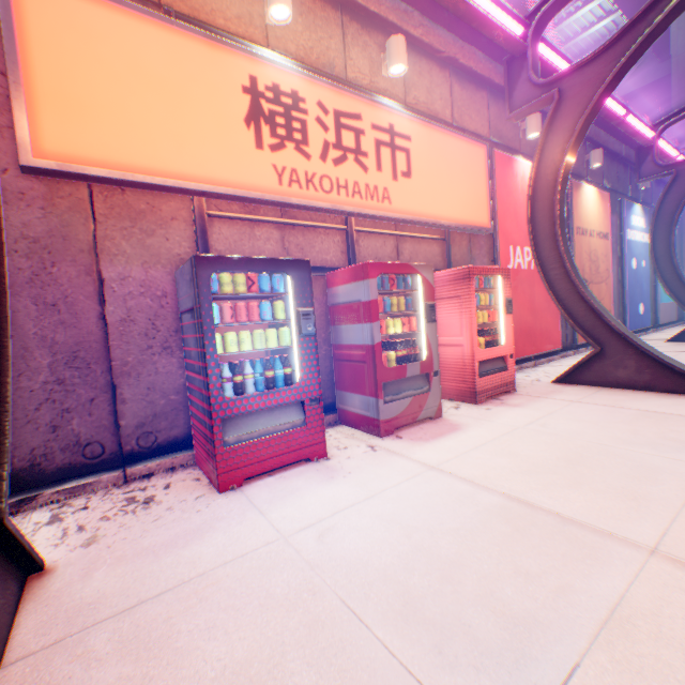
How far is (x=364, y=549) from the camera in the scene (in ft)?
6.84

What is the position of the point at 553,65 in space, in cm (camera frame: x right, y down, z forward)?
(406, -531, 658)

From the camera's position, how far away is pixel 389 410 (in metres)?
4.06

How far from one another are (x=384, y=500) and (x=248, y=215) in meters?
3.48

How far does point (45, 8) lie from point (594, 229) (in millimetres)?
11954

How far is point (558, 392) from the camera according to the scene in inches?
213

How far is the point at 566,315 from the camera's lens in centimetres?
578

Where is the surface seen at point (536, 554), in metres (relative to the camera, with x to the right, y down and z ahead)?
(1.09, 1.19, 1.92)

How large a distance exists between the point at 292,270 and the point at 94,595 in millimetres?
2699

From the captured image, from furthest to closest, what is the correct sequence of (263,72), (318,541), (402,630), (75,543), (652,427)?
(263,72) → (652,427) → (75,543) → (318,541) → (402,630)

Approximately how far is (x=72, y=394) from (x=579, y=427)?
17.2 feet

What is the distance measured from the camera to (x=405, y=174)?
528 cm

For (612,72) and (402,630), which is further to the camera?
(612,72)

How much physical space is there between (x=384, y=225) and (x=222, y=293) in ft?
10.5

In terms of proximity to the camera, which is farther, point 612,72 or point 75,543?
point 612,72

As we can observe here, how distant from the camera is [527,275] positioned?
25.2 feet

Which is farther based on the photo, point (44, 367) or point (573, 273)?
point (573, 273)

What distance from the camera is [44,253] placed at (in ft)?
10.1

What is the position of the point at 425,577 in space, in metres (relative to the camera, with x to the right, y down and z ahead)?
(0.44, 1.25, 1.82)

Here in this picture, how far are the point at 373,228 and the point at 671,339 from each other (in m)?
10.4

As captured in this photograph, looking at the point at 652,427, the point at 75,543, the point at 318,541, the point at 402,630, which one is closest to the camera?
the point at 402,630

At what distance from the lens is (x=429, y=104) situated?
19.6ft

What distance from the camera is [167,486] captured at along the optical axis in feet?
10.4
